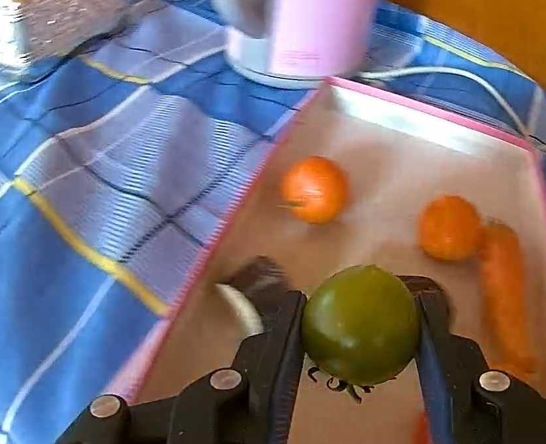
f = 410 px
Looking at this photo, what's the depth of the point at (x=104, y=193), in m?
The point at (x=104, y=193) sits about 0.242 m away.

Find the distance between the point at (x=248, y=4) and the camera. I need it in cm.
Its depth is about 27.8 cm.

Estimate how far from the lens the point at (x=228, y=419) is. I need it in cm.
It's about 7.5 cm away.

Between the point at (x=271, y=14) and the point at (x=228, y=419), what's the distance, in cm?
I'd say 30.3 cm.

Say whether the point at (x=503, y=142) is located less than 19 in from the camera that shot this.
yes

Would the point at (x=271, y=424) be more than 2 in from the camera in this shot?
yes

